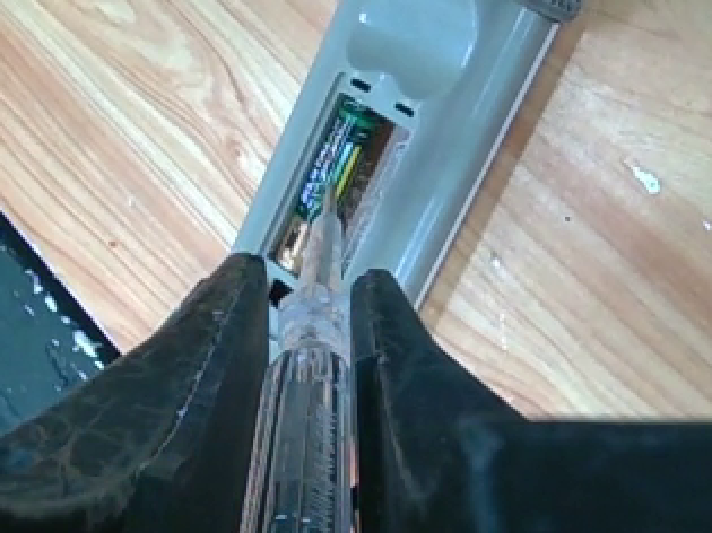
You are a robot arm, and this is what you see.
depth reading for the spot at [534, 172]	22.5 centimeters
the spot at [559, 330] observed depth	22.6 centimeters
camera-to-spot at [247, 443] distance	11.3 centimeters
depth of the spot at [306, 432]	10.9 centimeters
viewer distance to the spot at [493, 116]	21.7 centimeters
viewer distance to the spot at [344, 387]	12.0 centimeters
